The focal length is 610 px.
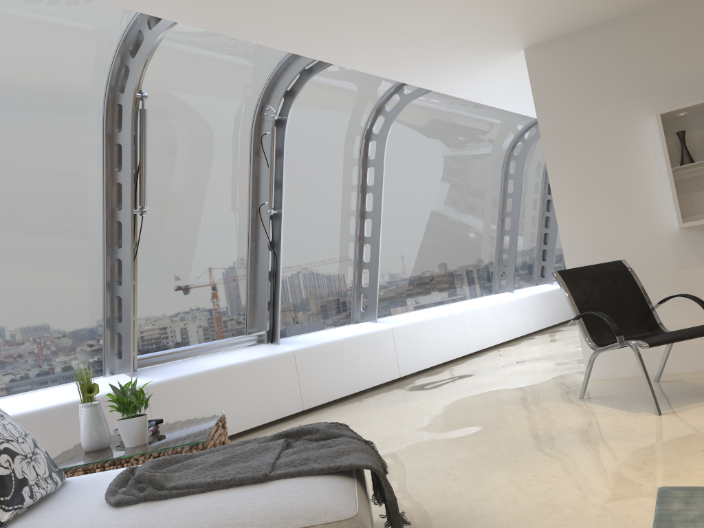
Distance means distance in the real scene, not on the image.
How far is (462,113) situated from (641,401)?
4.86 meters

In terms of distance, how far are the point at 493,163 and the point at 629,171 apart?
4486 millimetres

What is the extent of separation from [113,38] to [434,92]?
384 centimetres

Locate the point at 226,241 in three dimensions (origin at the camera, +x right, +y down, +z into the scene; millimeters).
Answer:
(-1177, -210, 5720)

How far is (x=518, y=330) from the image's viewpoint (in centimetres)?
920

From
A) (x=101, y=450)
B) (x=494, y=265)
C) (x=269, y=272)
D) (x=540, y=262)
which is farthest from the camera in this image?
(x=540, y=262)

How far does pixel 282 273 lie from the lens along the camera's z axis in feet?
20.7

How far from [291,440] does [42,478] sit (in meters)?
0.91

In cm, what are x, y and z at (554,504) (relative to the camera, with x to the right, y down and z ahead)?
(85, 101, 255)

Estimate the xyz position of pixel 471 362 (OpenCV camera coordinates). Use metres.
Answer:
(1.48, 1.23, 7.58)

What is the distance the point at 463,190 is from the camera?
8.81 m

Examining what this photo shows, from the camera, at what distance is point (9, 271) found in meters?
4.31

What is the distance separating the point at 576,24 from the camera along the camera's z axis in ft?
16.3

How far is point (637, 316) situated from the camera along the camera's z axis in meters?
4.45

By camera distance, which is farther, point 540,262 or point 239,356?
point 540,262

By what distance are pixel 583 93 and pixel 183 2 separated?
329 centimetres

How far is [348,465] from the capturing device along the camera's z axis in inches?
77.5

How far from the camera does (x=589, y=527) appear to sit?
89.7 inches

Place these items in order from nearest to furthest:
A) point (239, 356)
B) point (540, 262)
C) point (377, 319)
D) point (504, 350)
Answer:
point (239, 356), point (377, 319), point (504, 350), point (540, 262)

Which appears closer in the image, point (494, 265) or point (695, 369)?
point (695, 369)

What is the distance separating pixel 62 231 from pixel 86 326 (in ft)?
2.52

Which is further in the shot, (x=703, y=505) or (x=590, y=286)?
(x=590, y=286)

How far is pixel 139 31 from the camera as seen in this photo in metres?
4.40
